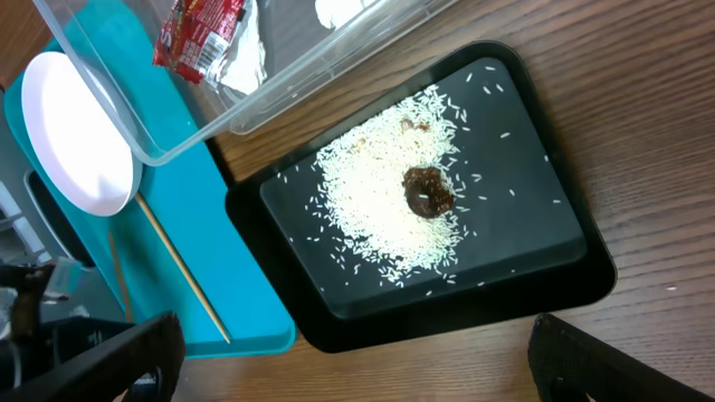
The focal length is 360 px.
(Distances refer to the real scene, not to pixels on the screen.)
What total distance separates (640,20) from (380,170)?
190mm

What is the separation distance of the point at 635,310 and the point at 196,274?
0.448 meters

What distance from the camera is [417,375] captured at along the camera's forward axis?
0.375 meters

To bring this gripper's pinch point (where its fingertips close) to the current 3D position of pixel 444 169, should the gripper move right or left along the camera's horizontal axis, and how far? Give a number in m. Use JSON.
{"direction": "right", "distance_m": 0.070}

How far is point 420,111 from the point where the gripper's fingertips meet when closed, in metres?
0.210

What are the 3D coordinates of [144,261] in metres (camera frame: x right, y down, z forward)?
(-0.284, 0.085, 0.488)

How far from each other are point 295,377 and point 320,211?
0.244 metres

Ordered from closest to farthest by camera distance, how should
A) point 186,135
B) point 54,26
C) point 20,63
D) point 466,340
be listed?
1. point 54,26
2. point 466,340
3. point 186,135
4. point 20,63

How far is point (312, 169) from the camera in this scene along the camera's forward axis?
1.081ft

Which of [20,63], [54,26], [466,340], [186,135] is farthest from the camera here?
[20,63]

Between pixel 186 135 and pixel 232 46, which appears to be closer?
pixel 232 46

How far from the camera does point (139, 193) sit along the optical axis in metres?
0.437

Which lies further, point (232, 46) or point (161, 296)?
point (161, 296)

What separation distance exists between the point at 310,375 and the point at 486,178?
32.6cm

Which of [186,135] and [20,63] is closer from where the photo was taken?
[186,135]

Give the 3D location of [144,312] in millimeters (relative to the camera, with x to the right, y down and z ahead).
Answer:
(-311, 167, 534)

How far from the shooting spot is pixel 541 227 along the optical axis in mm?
271

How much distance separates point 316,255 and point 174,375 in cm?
27.1

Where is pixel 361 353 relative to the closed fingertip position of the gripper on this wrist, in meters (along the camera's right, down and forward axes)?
(0.008, 0.133, 0.300)

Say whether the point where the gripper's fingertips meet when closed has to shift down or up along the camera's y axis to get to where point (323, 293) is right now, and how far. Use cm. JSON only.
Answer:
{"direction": "down", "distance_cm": 6.3}

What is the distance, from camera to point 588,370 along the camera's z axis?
0.072 m

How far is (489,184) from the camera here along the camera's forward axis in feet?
0.898

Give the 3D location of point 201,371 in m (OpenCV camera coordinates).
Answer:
(-0.227, 0.256, 0.537)

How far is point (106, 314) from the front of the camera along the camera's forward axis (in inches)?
20.32

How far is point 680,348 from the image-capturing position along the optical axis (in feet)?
0.871

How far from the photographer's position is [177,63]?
0.272 m

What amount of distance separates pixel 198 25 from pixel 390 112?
0.527 ft
